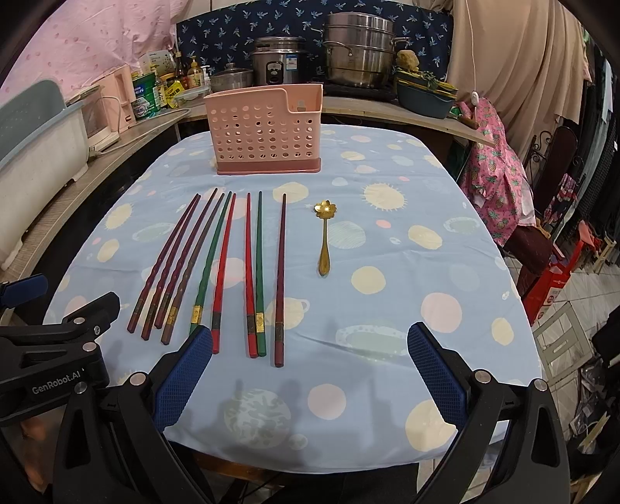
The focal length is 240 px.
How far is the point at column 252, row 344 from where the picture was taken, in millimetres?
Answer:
Roughly 192 millimetres.
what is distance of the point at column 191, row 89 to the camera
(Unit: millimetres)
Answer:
I'd say 737 millimetres.
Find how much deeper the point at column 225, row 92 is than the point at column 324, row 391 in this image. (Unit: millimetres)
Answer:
Roughly 156 millimetres farther from the camera.
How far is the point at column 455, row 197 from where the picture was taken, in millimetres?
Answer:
353 millimetres from the camera.
